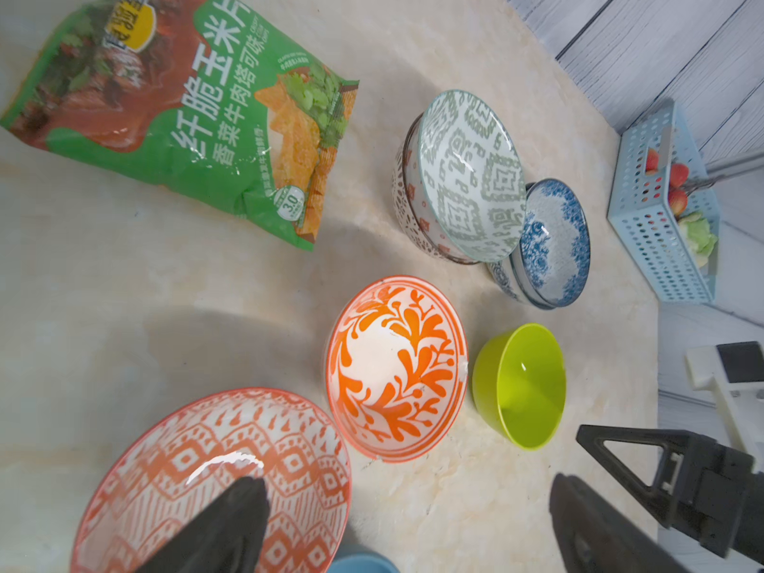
Query: Depth to the orange leaf-patterned bowl @ column 398, row 343, please.
A. 258 mm B. 423 mm
Result: A
Query: Operator question: is the lime bowl @ column 519, row 371 on the right of the gripper?
A. No B. Yes
Result: B
Query: Is the blue bowl @ column 554, row 251 on the gripper's right or left side?
A. left B. right
Result: B
Query: Along the approach direction, how far must the gripper still advance to reach the blue bowl @ column 554, row 251?
A. 135 mm B. 274 mm C. 554 mm D. 1122 mm
Result: B
Query: Is the lime bowl @ column 519, row 371 still farther away than 500 mm along the line the tool tip is pointing?
A. Yes B. No
Result: B
Query: How far should you strafe to line up with the orange leaf-patterned bowl @ column 398, row 343 (millimeters)?
Result: 2 mm to the right
